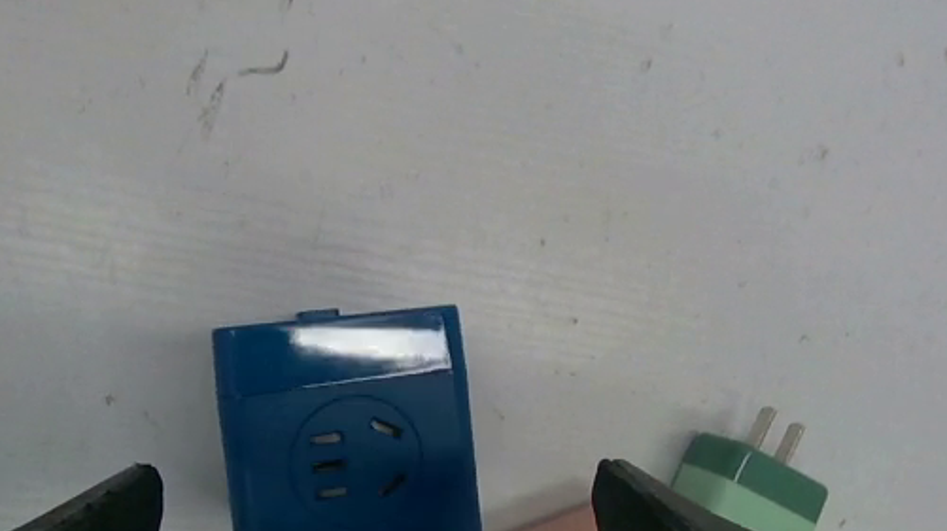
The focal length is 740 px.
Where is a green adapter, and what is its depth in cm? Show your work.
Location: (745, 486)
Edges: (694, 439), (824, 498)
Span in pixels = √((824 − 694)² + (498 − 439)²) = 143 px
True span ≈ 4.4 cm
Depth = focal length × true span ÷ span in pixels = 740 × 4.4 ÷ 143 = 22.8 cm
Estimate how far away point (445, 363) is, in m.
0.175
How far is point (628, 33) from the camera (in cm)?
24.7
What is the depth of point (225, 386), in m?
0.165
